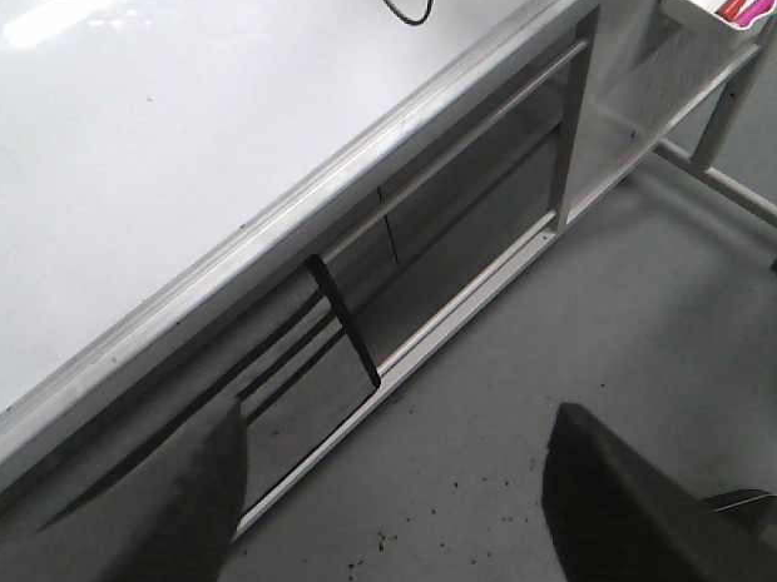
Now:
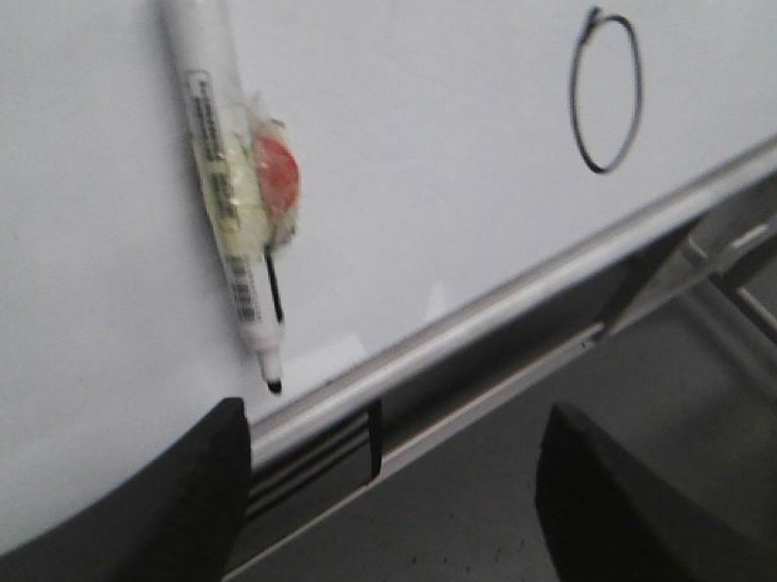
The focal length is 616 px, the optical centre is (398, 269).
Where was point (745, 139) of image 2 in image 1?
out of view
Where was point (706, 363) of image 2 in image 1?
[695, 248]
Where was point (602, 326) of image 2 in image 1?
[553, 213]
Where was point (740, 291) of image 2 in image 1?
[709, 171]
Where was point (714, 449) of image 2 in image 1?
[717, 324]
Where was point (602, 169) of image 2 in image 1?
[420, 23]
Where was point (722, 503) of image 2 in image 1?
[733, 370]
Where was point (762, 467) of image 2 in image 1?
[766, 330]
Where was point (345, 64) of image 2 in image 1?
out of view
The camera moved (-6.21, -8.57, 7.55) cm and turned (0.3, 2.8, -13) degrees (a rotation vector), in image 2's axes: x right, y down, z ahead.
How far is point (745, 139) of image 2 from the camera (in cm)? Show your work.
Same point in image 1: out of view, so can't triangulate
Depth by eye ≈ 30.4 cm
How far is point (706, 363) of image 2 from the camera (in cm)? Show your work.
Same point in image 1: (695, 248)
Lens distortion: small
With the camera's turn undone = (695, 248) rotated by (-0.3, -2.8, 13) degrees = (656, 314)
Shift in x = 656 − 706 = -50 px
Pixels from centre = 656 − 398 = 258 px
Depth = (focal length × move right − pixels from centre × move ahead) ÷ shift = (616 × (-6.21) − 258 × 7.55) ÷ (-50) = (-3825.36 − 1947.9) ÷ (-50) = -5773.26 ÷ (-50) = 115.5 cm
